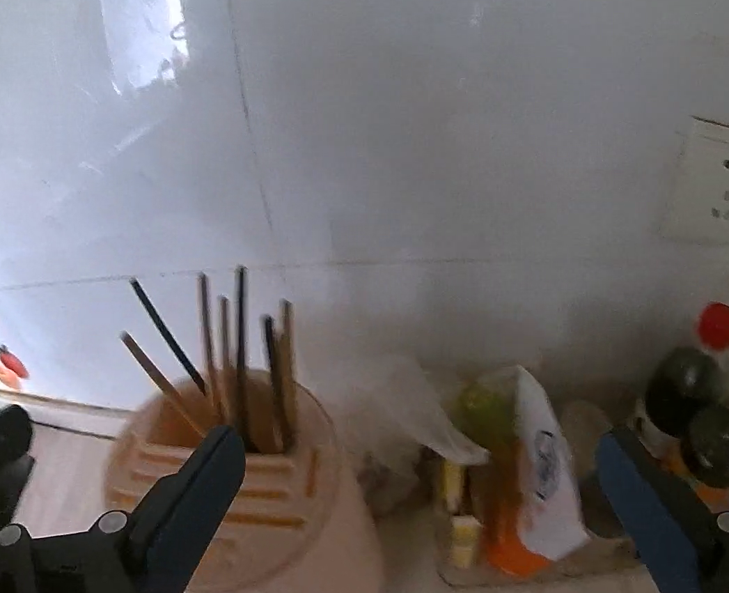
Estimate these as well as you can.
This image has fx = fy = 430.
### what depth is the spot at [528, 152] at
241 mm.

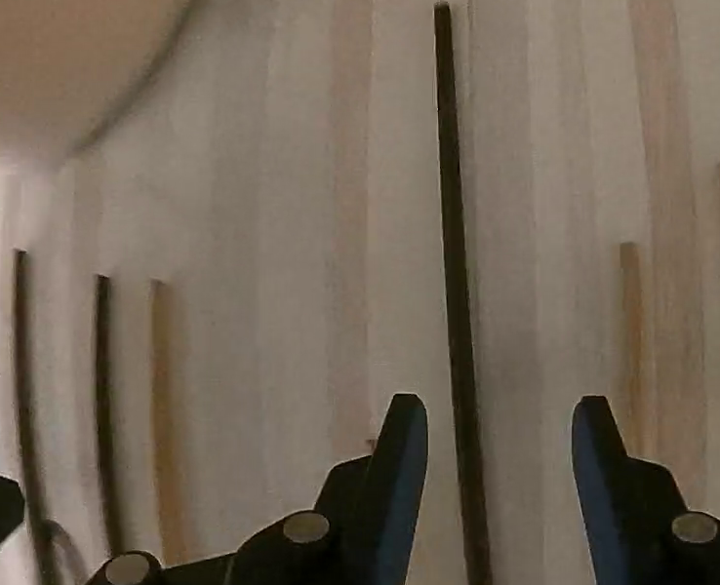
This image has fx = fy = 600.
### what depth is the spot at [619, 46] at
135 mm.

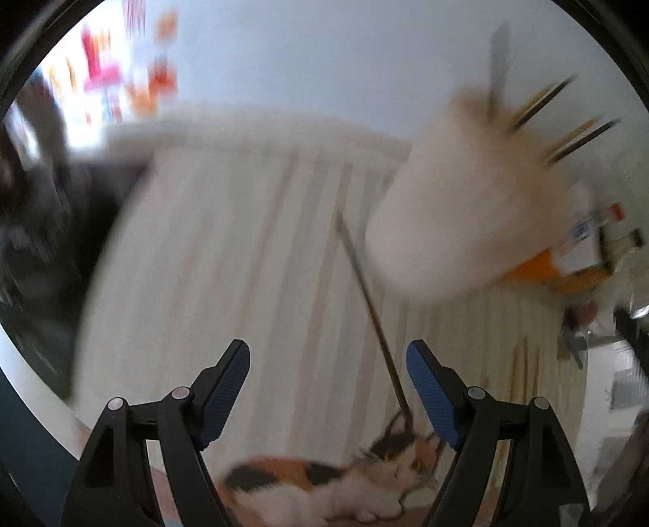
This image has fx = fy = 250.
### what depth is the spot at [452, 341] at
287 mm.

